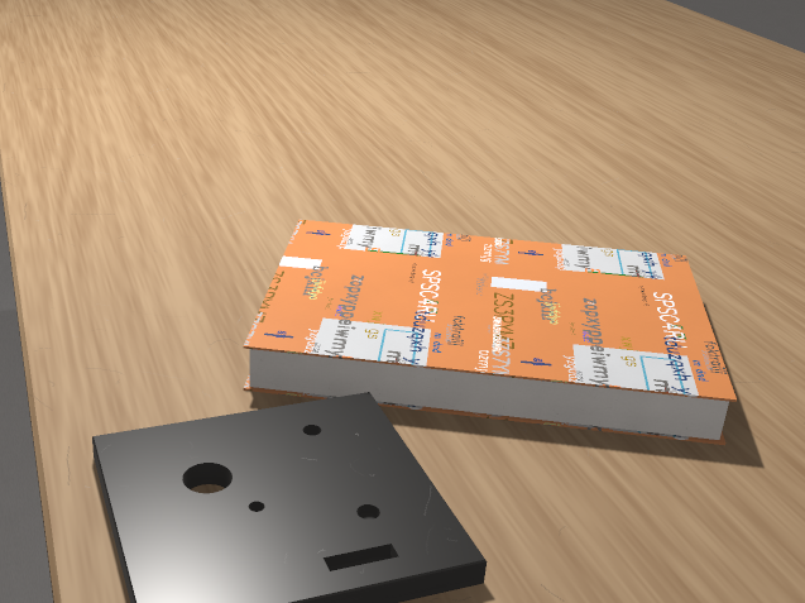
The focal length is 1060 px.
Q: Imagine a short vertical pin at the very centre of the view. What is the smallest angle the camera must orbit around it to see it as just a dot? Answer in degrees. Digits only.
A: 62
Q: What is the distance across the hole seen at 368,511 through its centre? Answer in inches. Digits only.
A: 0.3
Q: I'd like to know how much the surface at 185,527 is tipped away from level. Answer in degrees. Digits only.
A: 0
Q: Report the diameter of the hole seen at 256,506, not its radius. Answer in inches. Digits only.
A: 0.2
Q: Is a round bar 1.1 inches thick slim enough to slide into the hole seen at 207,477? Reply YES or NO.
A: NO
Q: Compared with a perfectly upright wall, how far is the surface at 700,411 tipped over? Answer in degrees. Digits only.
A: 0
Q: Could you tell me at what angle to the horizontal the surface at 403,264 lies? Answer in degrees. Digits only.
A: 0
